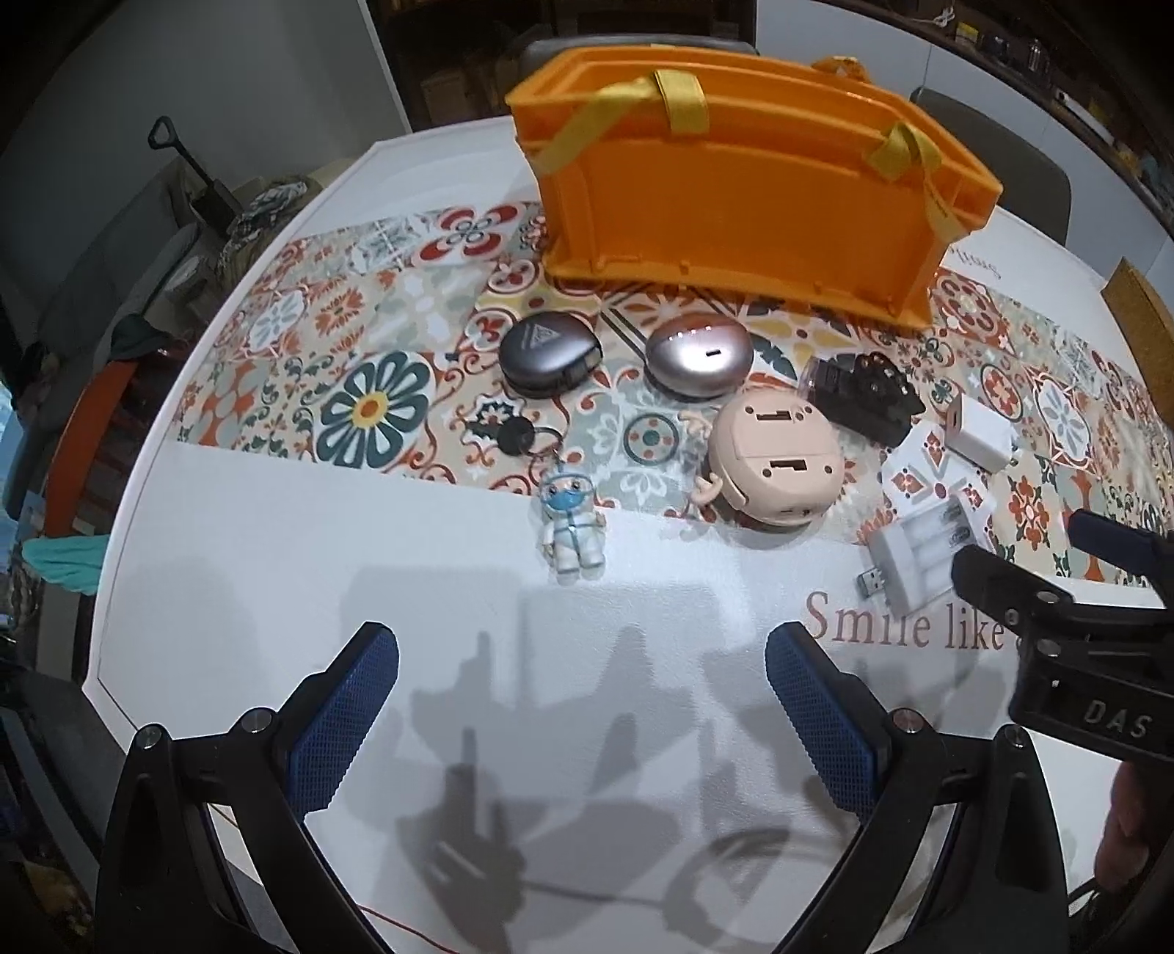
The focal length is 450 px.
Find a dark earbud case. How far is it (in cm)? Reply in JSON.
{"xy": [547, 353], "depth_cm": 24.0}
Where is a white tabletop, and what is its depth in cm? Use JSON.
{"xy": [257, 588], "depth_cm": 23.6}
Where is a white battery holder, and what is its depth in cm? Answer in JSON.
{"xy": [925, 552], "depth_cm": 18.9}
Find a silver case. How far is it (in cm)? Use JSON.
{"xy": [699, 354], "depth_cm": 22.7}
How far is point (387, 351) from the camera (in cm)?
29.5
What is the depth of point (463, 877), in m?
0.162
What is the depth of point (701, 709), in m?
0.187
